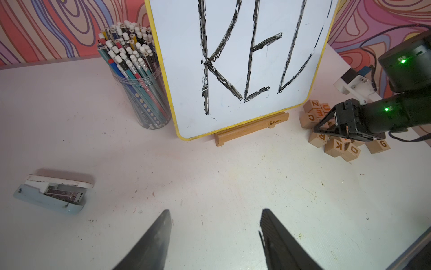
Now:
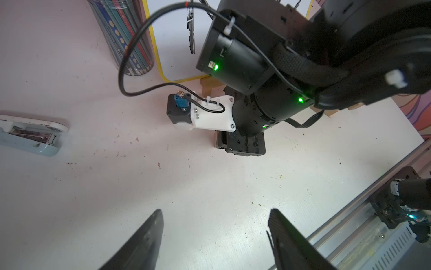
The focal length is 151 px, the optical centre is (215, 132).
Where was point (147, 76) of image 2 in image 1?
[165, 128]
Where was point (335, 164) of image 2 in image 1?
[363, 219]
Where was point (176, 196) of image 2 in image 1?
[188, 259]
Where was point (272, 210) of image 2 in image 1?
on the gripper
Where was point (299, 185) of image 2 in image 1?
[322, 245]
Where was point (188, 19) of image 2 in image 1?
[204, 89]
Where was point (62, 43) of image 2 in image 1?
[95, 102]
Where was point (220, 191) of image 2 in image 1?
[234, 252]
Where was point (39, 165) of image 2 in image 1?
[65, 222]
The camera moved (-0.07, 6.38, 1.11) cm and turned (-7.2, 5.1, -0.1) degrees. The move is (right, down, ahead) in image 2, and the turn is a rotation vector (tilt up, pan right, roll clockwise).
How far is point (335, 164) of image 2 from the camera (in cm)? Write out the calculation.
Match in image 1: (363, 219)
Lens distortion: small, but non-square pixels can throw off triangulation
Depth by eye ~ 37.4 cm
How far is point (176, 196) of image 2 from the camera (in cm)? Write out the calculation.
Match in image 1: (188, 259)
Lens distortion: small, but non-square pixels can throw off triangulation
Depth by eye ~ 27.1 cm
